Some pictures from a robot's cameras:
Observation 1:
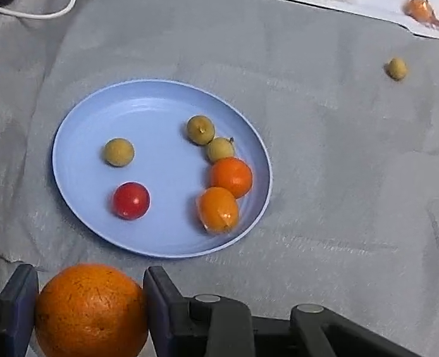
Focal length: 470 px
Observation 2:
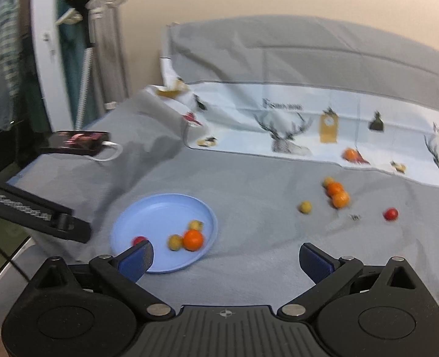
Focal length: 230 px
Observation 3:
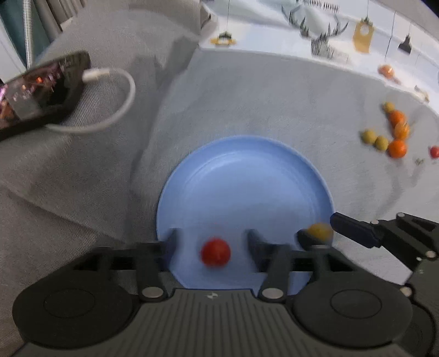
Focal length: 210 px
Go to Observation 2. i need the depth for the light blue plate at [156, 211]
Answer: Roughly 457 mm from the viewpoint.
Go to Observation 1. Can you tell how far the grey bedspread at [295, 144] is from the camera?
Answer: The grey bedspread at [295, 144] sits about 490 mm away.
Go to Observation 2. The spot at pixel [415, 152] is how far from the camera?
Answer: About 554 mm.
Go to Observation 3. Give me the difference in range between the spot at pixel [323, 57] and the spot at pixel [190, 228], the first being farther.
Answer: 136 mm behind.
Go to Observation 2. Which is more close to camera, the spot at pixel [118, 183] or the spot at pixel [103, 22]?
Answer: The spot at pixel [118, 183].
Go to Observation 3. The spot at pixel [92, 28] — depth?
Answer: The camera is 147 mm from the spot at pixel [92, 28].
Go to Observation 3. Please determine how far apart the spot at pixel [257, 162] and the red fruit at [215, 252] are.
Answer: Looks like 119 mm.
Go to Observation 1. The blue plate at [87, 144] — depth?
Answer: 415 mm from the camera.
